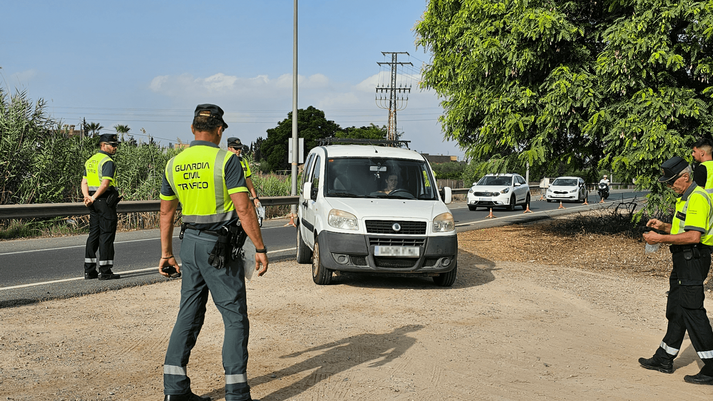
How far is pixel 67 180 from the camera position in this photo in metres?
15.9

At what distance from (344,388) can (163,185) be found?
1939mm

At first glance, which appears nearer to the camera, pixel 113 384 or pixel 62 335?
pixel 113 384

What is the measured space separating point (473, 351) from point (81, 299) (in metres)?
4.72

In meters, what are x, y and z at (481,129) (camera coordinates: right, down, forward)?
(2.71, -1.55, 13.41)

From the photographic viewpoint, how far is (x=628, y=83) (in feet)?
38.1

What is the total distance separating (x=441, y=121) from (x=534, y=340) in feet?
33.2

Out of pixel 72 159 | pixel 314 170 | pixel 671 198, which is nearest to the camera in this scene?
pixel 314 170

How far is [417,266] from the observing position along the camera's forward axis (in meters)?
8.08

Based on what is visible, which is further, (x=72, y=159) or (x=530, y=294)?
(x=72, y=159)

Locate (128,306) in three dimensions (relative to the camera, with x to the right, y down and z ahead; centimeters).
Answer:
(-259, 120, 703)

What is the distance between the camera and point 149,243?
508 inches

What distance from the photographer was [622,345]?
19.5 feet

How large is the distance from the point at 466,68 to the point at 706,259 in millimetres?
9318

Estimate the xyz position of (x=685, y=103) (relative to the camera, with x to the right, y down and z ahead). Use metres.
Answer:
(5.99, -1.77, 11.23)

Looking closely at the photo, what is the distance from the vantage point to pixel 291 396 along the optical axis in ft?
14.1

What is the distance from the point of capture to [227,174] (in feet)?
12.9

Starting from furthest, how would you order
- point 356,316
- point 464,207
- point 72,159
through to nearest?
point 464,207 > point 72,159 > point 356,316

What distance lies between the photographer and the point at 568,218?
20094 millimetres

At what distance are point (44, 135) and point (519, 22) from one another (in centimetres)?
1208

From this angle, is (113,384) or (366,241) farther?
(366,241)

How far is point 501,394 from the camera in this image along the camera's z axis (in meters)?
4.43

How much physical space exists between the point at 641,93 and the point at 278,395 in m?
9.85
